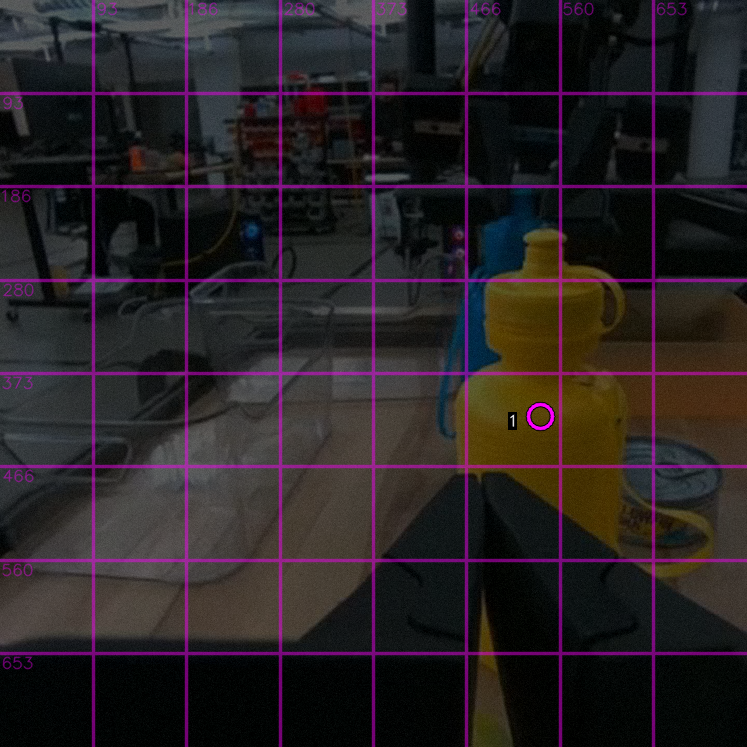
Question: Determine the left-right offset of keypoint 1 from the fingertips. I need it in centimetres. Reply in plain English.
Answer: Lining my fingers up with keypoint 1 takes a sideways move of 3.5 cm to the right.

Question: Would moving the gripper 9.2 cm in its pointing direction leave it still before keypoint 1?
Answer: Yes

